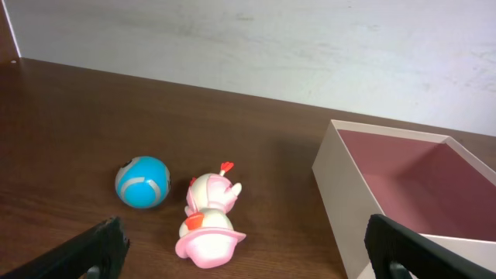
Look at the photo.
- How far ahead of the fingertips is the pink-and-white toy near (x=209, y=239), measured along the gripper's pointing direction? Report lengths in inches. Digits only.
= 3.7
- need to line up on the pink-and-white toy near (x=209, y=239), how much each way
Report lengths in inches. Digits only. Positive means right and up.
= (-1.4, -4.3)
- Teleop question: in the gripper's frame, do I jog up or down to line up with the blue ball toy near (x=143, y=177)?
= down
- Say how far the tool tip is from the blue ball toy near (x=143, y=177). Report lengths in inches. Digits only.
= 8.0
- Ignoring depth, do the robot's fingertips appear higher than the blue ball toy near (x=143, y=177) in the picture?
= no
